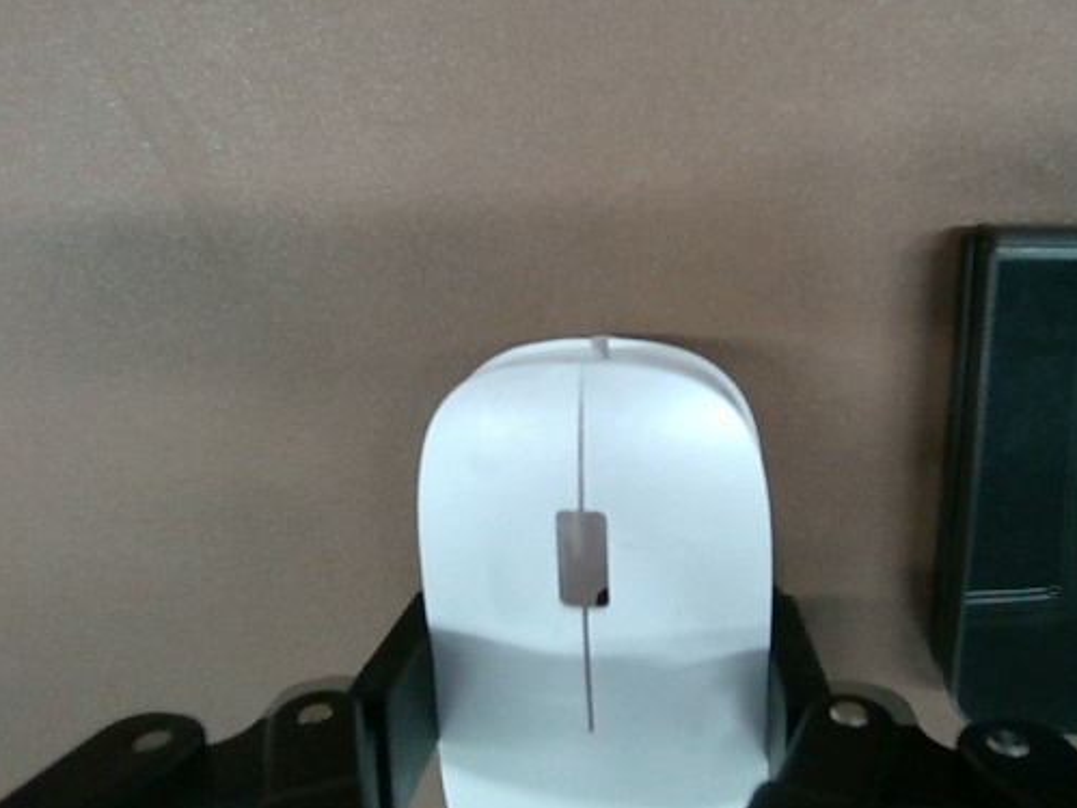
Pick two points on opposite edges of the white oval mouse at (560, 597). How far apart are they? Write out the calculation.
Real size ≈ 5.8 cm
Opposite edges: (426, 597), (769, 597)
Size in the image = 769 - 426 = 343 px
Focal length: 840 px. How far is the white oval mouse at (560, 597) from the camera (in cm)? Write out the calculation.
Distance from the camera = focal length · real size / size in the image = 840 · 5.8 / 343 = 14.2 cm
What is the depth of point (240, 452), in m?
0.15
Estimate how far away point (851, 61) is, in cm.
13.0
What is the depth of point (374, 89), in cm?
13.7
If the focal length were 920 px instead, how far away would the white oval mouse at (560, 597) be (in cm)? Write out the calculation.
Distance from the camera = focal length · real size / size in the image = 920 · 5.8 / 343 = 15.6 cm
